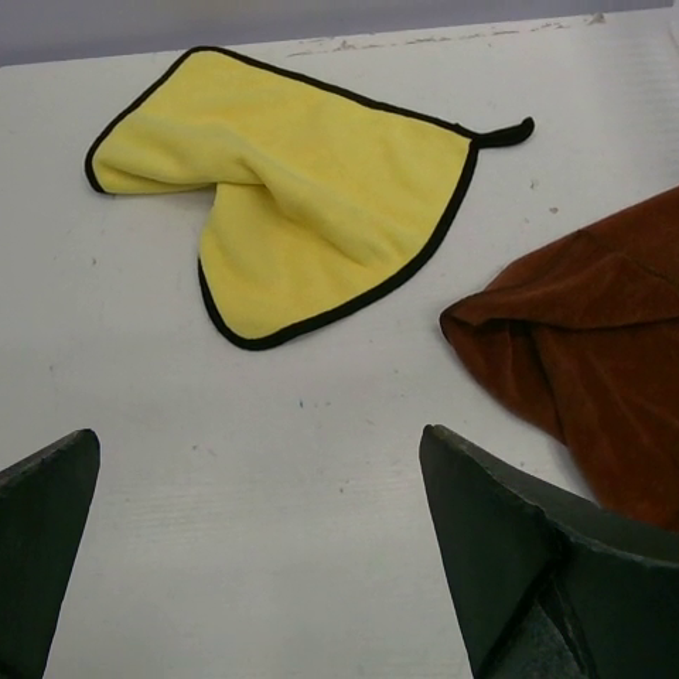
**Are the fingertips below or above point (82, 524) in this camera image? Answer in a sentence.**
The fingertips appear above point (82, 524) in the camera image.

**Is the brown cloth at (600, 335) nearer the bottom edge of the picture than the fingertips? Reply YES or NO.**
NO.

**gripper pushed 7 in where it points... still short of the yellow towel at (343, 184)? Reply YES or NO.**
YES.

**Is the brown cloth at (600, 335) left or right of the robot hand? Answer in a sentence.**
Horizontally, the brown cloth at (600, 335) is offset from the gripper to the right.

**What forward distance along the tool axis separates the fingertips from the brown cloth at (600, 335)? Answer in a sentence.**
The approach-axis offset between the TCP and the brown cloth at (600, 335) is 0.18 m.

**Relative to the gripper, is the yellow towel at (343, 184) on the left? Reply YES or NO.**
NO.

